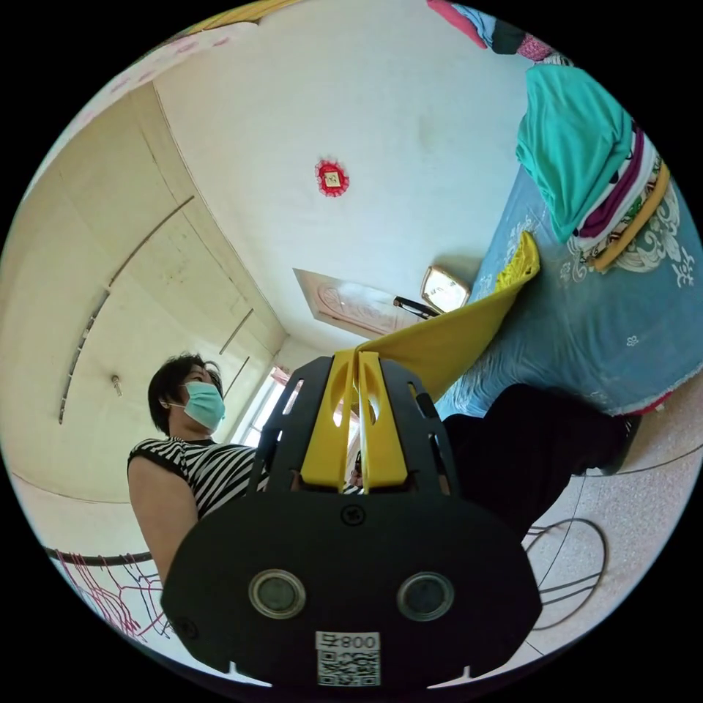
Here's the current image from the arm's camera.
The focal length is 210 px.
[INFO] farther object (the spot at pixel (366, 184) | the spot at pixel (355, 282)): The spot at pixel (355, 282)
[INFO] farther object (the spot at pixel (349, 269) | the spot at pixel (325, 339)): The spot at pixel (325, 339)
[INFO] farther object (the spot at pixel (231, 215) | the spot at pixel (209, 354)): The spot at pixel (209, 354)
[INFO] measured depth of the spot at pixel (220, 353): 3.53 m
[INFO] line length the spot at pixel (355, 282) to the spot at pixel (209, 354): 2.95 m
